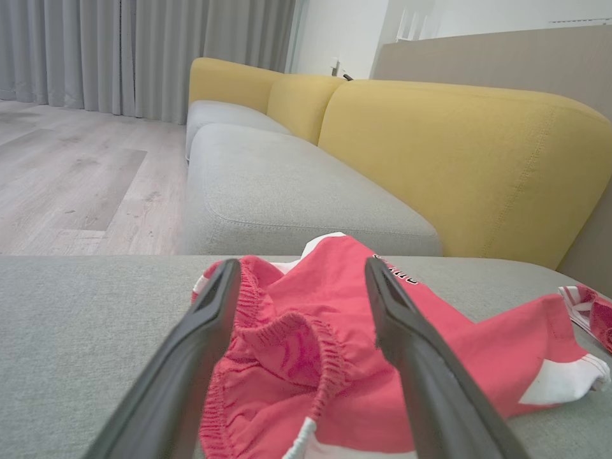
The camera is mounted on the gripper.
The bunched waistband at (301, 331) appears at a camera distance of 17.2 centimeters.
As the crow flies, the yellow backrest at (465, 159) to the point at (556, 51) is 47.5 centimeters.
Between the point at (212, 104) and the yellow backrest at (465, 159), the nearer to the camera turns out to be the yellow backrest at (465, 159).
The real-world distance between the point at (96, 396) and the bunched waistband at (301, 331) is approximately 12.2 centimeters.
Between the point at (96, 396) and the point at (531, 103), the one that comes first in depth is the point at (96, 396).
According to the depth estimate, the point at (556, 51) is 87.1 centimeters from the camera.
